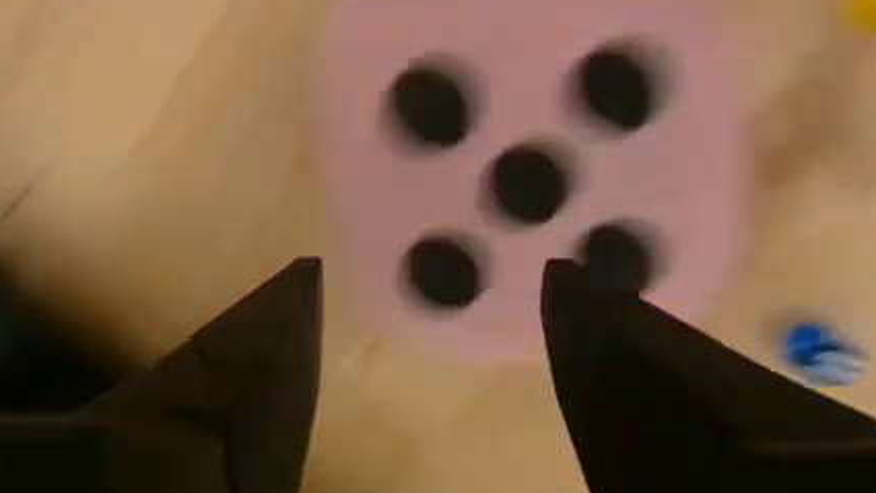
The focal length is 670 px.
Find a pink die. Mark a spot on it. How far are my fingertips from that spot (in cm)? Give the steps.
Where the fingertips would meet: pixel (426, 288), depth ≈ 11.0 cm
Pink die: pixel (528, 153), depth ≈ 20.1 cm
Forward = object depth - fingertip depth = 20.1 - 11.0 = 9.1 cm
Right of the fingertips ≈ 3.9 cm
Down from the fingertips ≈ -2.4 cm
Distance = √(forward² + right² + down²) = √(9.1² + 3.9² + (-2.4)²) = 10.2 cm
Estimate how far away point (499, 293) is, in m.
0.21
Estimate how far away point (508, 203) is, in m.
0.21
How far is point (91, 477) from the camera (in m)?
0.04
